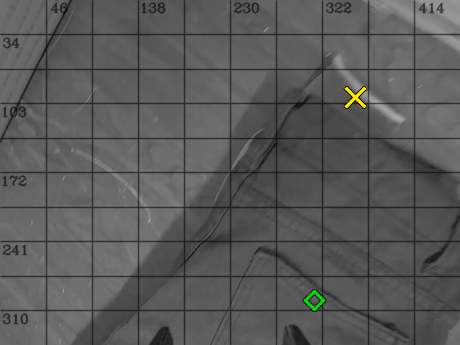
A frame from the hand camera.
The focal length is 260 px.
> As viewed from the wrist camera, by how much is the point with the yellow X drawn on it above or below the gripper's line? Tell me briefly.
I'd say 2.2 inches up.
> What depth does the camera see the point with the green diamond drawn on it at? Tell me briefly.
Around 7.9 inches.
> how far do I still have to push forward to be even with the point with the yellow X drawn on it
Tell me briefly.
Roughly 6.1 inches ahead of the tips.
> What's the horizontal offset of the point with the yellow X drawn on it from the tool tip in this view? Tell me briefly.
Best guess: 4.0 inches right.
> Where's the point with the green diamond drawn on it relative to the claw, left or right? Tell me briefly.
I'm going with right.
